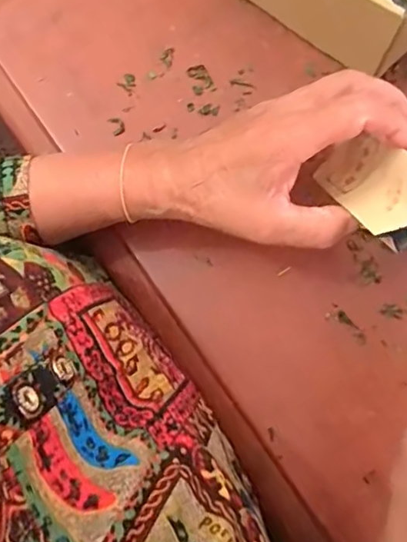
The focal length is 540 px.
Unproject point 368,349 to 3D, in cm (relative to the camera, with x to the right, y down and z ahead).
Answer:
(10.7, 4.6, 38.7)

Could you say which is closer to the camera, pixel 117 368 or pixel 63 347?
pixel 63 347

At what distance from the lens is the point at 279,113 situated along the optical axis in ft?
0.963

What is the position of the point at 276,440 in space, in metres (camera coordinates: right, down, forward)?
(0.045, 0.102, 0.386)

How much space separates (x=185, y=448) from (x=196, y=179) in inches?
5.37

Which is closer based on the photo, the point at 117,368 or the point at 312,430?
the point at 117,368

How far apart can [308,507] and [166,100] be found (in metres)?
0.291

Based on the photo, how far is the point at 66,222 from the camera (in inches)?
13.47

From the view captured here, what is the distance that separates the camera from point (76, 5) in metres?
0.424

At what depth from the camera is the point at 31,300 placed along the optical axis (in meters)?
0.273

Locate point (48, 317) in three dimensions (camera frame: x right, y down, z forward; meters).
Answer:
(-0.077, 0.020, 0.276)

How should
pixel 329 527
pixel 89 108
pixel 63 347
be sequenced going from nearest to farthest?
1. pixel 63 347
2. pixel 329 527
3. pixel 89 108

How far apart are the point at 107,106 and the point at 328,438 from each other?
11.08 inches

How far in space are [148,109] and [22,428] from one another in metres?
0.262

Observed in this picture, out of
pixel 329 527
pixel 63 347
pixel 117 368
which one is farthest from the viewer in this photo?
pixel 329 527

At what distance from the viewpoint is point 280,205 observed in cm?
30.0

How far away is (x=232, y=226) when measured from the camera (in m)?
0.307

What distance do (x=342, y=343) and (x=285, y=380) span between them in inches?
1.80

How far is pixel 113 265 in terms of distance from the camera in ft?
1.356

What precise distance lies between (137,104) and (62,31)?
0.324 feet

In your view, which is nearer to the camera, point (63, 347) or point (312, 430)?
point (63, 347)

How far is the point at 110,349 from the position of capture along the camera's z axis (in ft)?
1.007

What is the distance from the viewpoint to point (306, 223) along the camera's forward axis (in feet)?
0.985
